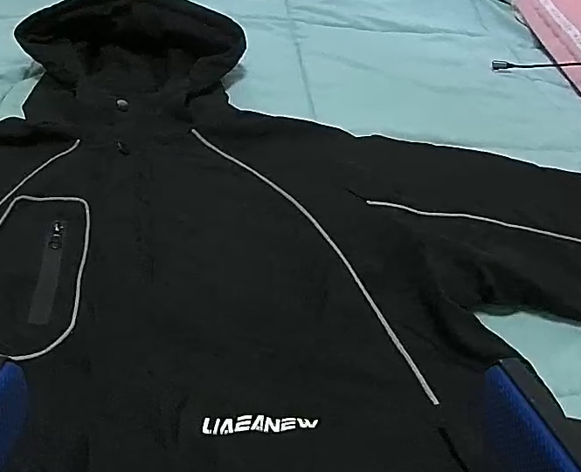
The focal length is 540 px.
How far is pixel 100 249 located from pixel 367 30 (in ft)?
1.98

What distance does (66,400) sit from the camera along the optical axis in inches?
12.38

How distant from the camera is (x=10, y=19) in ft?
2.50

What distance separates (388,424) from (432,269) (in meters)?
0.14

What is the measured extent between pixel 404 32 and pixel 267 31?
0.764 feet

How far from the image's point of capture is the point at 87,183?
1.570 ft

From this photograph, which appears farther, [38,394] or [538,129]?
[538,129]

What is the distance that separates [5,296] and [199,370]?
15.7 cm

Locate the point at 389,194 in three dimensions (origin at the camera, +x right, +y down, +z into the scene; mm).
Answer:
(92, -38, 507)

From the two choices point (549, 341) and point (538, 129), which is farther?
point (538, 129)

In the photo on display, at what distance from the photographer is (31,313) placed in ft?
1.18

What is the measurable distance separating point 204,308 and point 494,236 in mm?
264

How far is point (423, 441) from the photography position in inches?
12.80

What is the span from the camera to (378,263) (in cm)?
43.4

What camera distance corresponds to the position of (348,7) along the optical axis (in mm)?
887

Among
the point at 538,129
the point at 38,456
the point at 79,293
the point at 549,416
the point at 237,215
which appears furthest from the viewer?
the point at 538,129

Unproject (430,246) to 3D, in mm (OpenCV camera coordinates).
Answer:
(115, 9, 443)

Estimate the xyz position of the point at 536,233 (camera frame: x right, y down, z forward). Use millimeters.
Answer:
(231, -2, 481)

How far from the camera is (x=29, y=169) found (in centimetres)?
48.5

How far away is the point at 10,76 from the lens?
24.97 inches

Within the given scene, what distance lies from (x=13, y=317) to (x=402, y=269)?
0.974 feet

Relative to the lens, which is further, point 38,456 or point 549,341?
point 549,341

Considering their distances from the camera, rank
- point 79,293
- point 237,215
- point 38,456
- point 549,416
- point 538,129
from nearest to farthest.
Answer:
point 549,416, point 38,456, point 79,293, point 237,215, point 538,129
